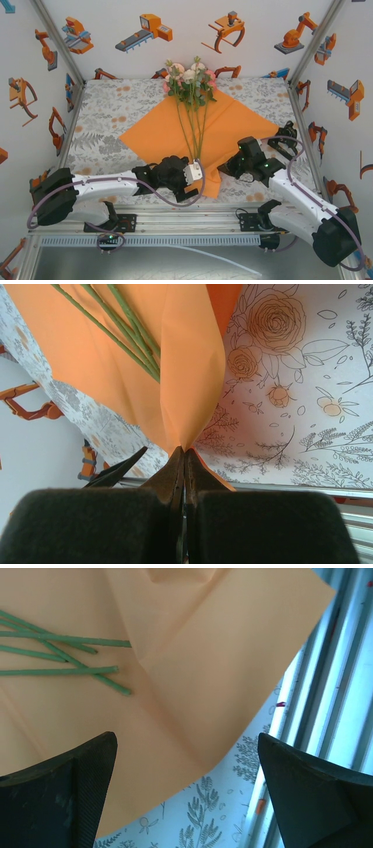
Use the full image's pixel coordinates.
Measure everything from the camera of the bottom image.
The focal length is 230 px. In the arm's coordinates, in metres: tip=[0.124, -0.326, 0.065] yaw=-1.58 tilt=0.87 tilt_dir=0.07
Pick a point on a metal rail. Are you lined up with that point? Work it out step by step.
Metal rail: pixel (314, 684)
Spot straight below the gripper: (191, 730)
Error right in the picture ≈ 0.105 m
Error up in the picture ≈ 0.039 m
Picture right, in the arm's axes = (cos(yaw), sin(yaw)) = (cos(-1.58), sin(-1.58)) = (-0.009, -1.000)
Picture up, in the arm's axes = (-sin(yaw), cos(yaw)) = (1.000, -0.009)
Move = error right × picture right + error up × picture up = 0.105 × (-0.009, -1.000) + 0.039 × (1.000, -0.009) = (0.038, -0.105) m
New position = tip + move = (0.124, -0.326) + (0.038, -0.105) = (0.162, -0.431) m
Length of the move = √(0.038² + (-0.105)²) = 0.112 m
Lined up (within 0.02 m)? 0.112 ≥ 0.02, so no
